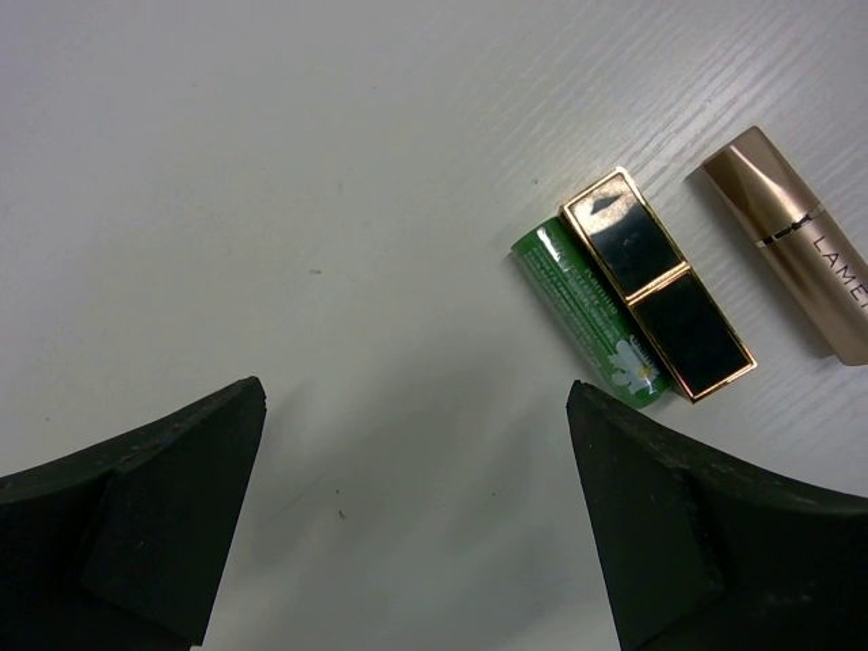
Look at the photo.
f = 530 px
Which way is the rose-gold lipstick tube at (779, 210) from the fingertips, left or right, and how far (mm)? 111 mm right
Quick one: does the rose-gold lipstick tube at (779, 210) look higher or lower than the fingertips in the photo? higher
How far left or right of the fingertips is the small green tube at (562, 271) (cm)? 4.7 cm right
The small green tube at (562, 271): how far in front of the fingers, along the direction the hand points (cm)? about 4.2 cm
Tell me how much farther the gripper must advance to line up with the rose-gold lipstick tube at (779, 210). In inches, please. about 1.9 in
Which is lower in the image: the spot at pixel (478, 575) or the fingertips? the spot at pixel (478, 575)
